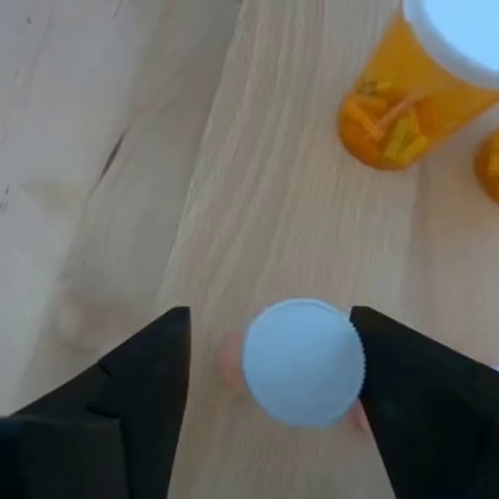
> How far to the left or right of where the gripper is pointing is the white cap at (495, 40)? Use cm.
6.0 cm to the right
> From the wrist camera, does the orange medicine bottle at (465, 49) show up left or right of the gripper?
right
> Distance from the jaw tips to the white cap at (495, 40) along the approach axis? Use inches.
1.3 in
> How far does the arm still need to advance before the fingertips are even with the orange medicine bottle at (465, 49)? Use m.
0.029 m
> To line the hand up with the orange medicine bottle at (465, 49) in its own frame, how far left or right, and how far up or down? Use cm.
5.1 cm to the right / 6.6 cm up
